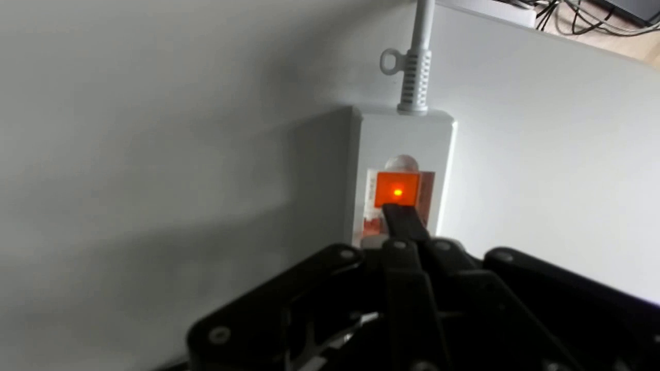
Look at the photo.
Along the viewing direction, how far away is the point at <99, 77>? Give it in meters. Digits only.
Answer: 0.211
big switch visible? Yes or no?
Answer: Yes
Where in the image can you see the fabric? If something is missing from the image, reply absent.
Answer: absent
